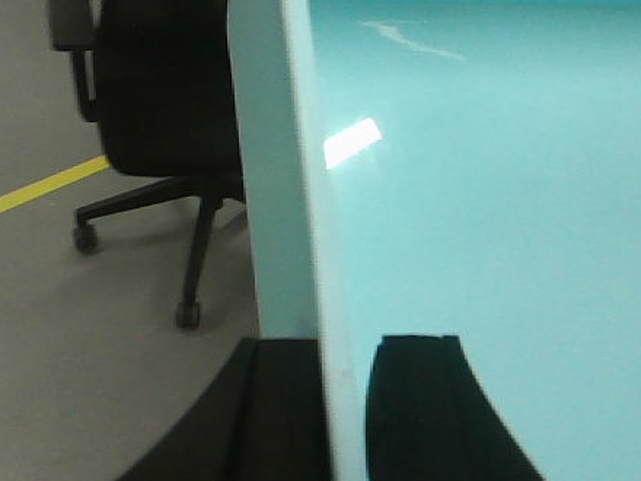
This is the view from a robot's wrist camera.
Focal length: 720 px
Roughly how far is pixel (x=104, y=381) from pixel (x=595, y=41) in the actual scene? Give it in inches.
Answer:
roughly 54.1 in
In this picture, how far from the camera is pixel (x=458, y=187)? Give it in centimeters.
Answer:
roughly 22.7 cm
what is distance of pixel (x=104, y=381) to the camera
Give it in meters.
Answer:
roughly 1.467 m
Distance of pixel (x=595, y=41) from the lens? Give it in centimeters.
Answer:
roughly 24.3 cm
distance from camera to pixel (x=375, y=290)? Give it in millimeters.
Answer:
roughly 218 mm
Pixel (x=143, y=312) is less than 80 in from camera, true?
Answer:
yes
